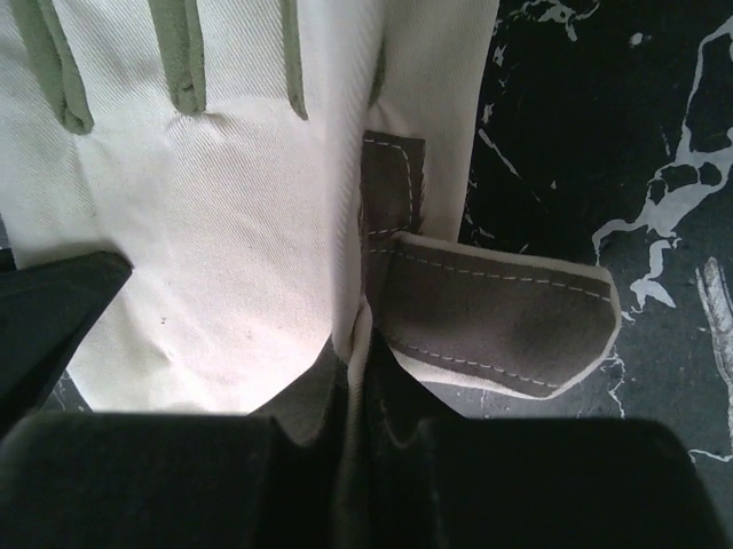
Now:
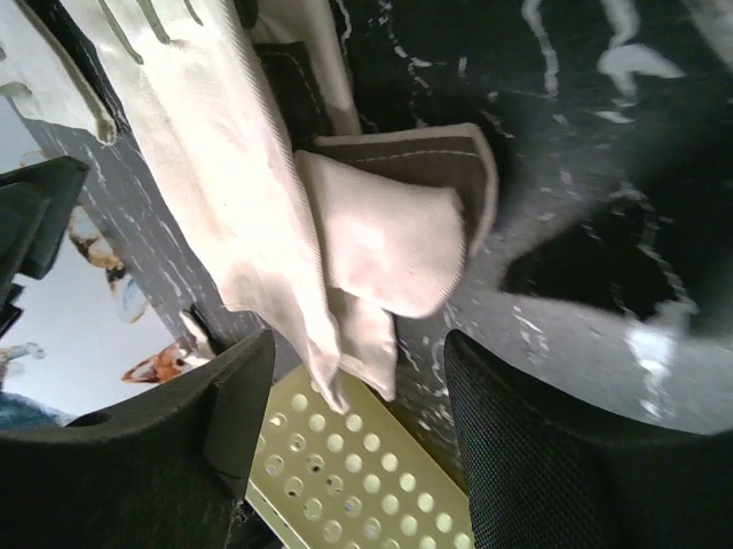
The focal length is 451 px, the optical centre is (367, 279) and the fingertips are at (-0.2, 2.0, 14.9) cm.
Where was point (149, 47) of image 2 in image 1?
[133, 113]
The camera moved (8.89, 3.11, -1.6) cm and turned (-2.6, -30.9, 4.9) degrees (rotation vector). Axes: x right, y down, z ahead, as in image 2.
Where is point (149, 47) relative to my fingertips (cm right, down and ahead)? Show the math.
Match in image 1: (133, 113)
Lens distortion: small
Without the rotation = (133, 113) rotated by (2.6, 30.9, -4.9) degrees = (380, 119)
Shift in x = 380 - 149 = 231 px
Pixels from centre = 380 - 367 = 13 px
Depth = (focal length × move right - pixels from centre × move ahead) / shift = (451 × 8.89 - 13 × (-1.6)) / 231 = (4009.39 - (-20.8)) / 231 = 4030.19 / 231 = 17.4 cm
Right of the camera ≈ -8.5 cm
Down from the camera ≈ -9.1 cm
Offset = (right, down, depth) - fingertips = (-8.5, -9.1, 17.4) - (-0.2, 2.0, 14.9) = (-8.3, -11.1, 2.5) cm
If I closed now, would that point be between the fingertips? no
